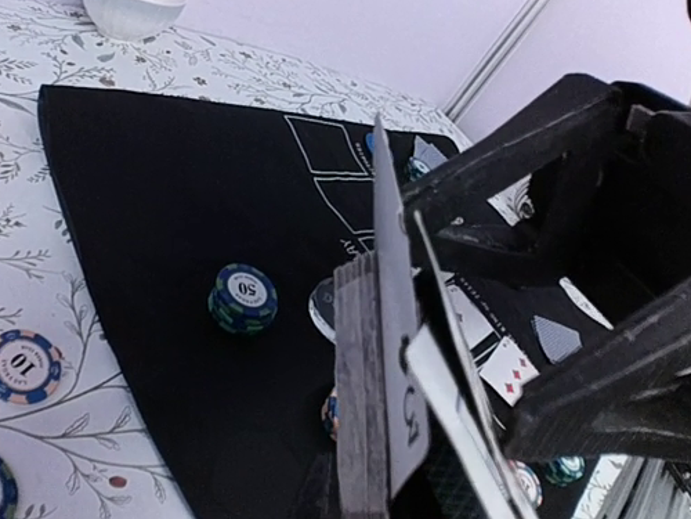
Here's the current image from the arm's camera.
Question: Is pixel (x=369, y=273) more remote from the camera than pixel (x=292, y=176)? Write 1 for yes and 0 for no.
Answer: 0

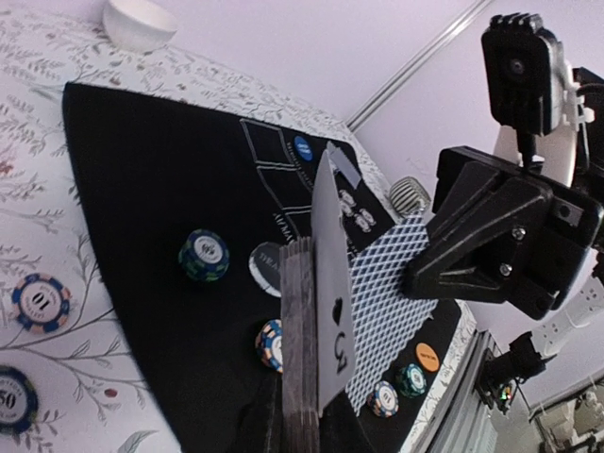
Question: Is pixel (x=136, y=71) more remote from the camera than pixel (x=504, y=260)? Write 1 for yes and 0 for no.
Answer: 1

